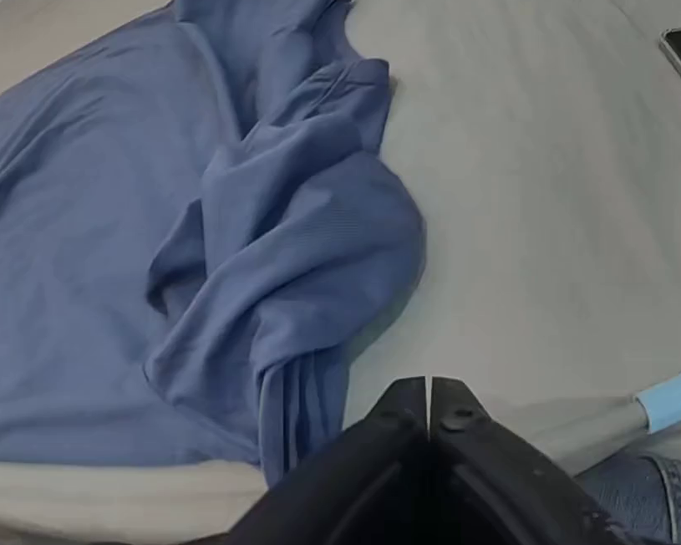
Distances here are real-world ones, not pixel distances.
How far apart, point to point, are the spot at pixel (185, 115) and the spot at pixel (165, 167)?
5.6 cm.
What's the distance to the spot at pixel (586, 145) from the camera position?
22.3 cm.
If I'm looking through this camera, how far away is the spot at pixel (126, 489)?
19.6 cm.
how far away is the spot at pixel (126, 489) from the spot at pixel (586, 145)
28.7 cm.
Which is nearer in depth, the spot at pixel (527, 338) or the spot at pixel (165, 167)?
The spot at pixel (527, 338).
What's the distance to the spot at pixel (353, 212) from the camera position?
20.5 cm.
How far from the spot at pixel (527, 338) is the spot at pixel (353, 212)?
9.1 cm.
